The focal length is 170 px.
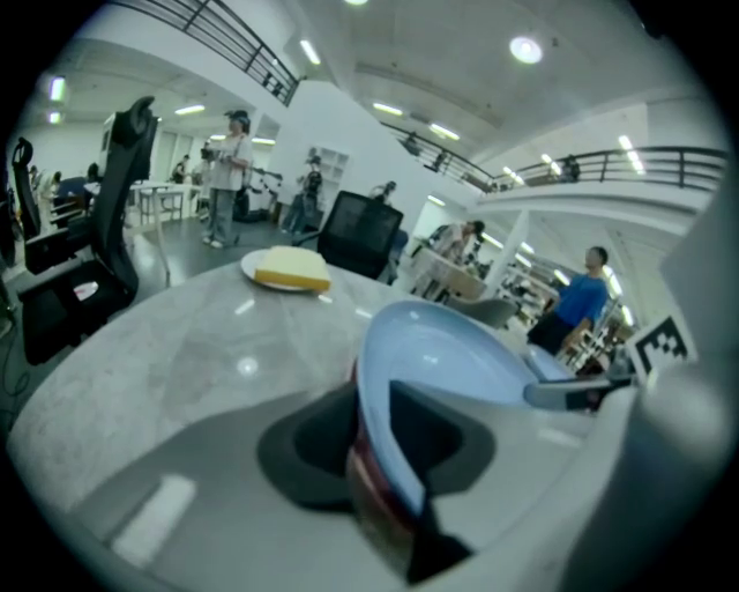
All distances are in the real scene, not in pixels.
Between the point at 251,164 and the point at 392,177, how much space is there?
2.747 meters

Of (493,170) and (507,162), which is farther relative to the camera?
(493,170)

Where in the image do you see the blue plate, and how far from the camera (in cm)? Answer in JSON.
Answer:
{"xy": [450, 359], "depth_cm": 15.9}

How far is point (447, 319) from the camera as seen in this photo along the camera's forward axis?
7.13 inches

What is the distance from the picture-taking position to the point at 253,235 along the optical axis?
7.847 feet

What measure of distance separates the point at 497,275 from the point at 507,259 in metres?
0.372

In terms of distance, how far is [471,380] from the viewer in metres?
0.152

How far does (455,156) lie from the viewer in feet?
13.043

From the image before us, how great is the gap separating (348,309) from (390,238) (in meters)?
0.931

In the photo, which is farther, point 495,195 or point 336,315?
point 495,195

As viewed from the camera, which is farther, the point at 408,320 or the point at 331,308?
the point at 331,308

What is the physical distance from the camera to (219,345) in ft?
0.438

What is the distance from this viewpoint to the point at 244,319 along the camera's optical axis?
0.173 m

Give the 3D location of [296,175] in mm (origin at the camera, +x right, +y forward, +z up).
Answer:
(-1614, 3109, 2617)

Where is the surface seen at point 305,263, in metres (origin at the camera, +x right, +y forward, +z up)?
(-0.114, 0.286, 0.059)

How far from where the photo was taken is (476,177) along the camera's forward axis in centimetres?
426.3

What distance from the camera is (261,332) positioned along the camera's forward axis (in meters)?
0.169

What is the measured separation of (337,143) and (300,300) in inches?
163.60
